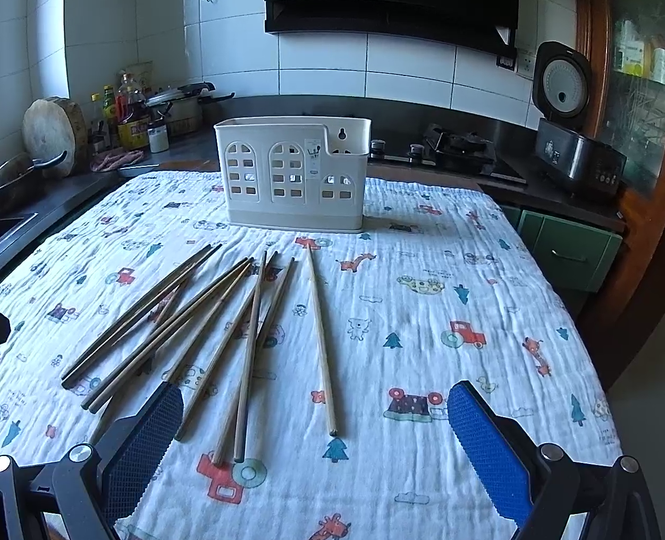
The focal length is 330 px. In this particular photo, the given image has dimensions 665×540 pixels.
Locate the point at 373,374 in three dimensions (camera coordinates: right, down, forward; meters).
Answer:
(0.032, 0.080, 0.244)

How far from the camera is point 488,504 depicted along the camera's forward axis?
0.152 metres

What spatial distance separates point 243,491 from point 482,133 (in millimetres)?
1309

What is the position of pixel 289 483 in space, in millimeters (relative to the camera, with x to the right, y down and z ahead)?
(-24, 130, 168)

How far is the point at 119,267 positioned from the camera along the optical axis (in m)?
0.350

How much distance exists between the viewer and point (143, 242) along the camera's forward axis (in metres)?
0.397

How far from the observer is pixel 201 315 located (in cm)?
28.8

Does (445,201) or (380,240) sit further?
(445,201)

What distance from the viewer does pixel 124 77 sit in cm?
79.0

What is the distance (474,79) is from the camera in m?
1.000

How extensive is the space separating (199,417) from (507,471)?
0.666ft

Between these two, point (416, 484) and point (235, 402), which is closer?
point (416, 484)

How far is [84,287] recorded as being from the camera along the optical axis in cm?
31.6

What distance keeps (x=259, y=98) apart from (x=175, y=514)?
1.294m

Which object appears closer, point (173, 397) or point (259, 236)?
point (173, 397)

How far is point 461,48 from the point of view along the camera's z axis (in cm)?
93.7

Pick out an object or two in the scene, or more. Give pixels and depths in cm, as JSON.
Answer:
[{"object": "rice cooker", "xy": [574, 139], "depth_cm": 70.8}]

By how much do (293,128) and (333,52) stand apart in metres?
0.929
